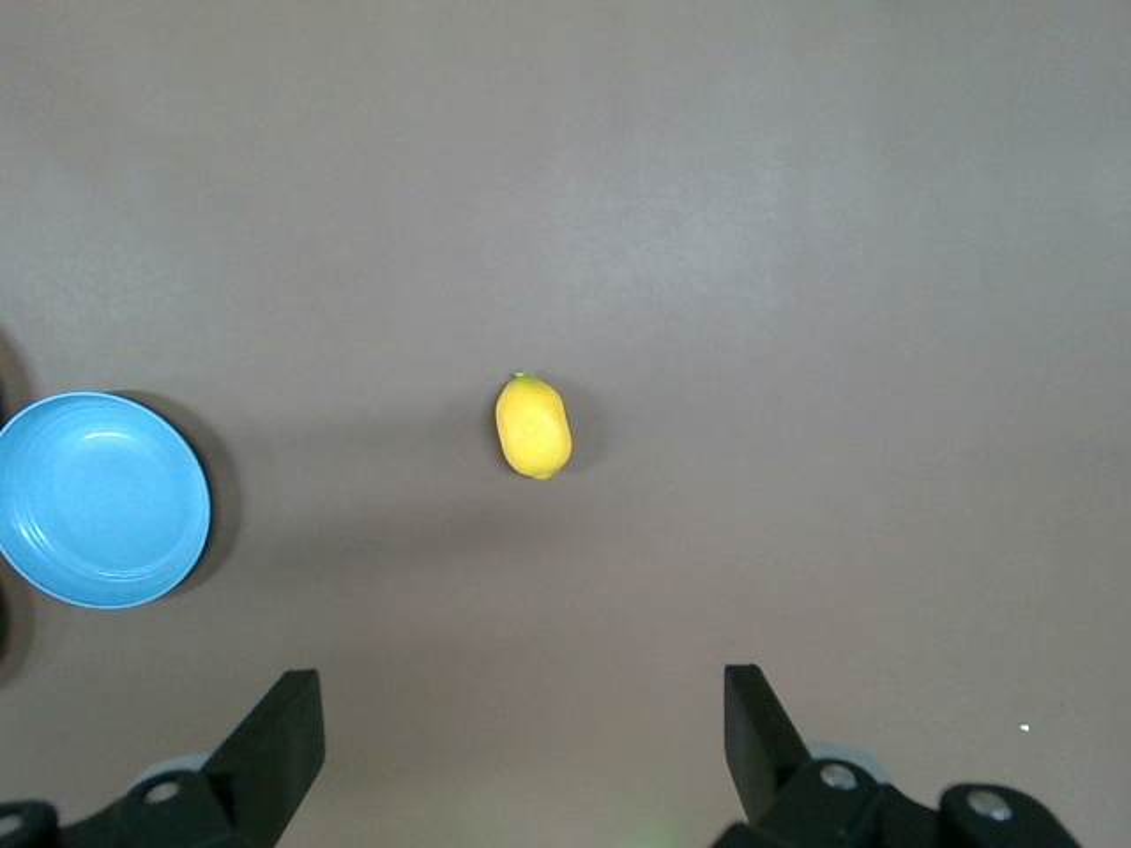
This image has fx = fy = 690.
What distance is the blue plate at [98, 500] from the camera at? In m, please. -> About 0.611 m
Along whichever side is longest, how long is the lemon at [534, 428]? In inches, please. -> About 3.5 in
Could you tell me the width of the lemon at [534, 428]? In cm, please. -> About 6.1 cm
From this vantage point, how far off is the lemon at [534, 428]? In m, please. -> About 0.547 m
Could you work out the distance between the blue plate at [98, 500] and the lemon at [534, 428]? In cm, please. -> About 40.8 cm
